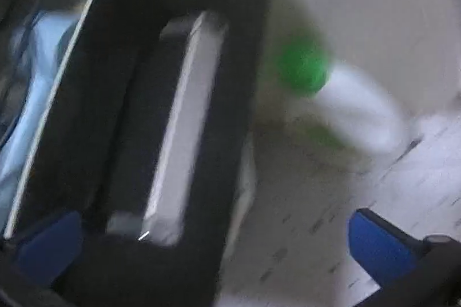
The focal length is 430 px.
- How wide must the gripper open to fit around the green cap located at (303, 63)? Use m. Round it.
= 0.07
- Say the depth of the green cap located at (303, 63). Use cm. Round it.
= 51
